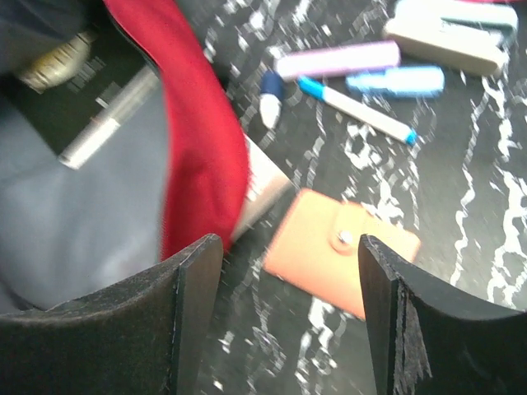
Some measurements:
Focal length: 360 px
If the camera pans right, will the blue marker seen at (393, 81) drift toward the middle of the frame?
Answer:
Yes.
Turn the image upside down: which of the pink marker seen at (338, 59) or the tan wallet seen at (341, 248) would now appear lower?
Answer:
The pink marker.
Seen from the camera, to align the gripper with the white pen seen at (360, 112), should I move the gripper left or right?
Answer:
Right.
